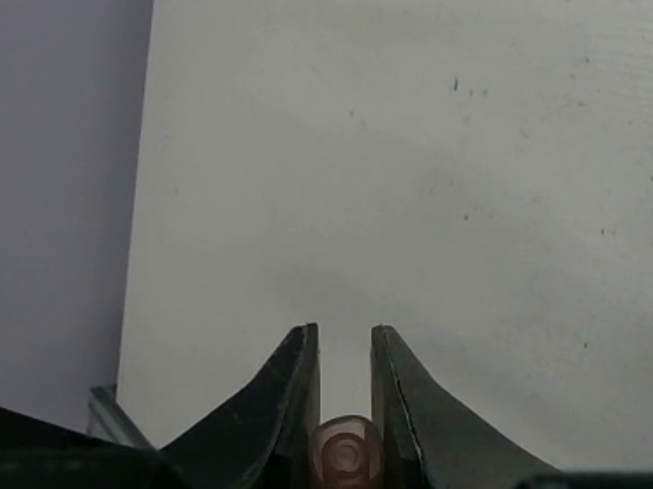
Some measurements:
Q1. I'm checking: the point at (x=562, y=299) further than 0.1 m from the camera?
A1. yep

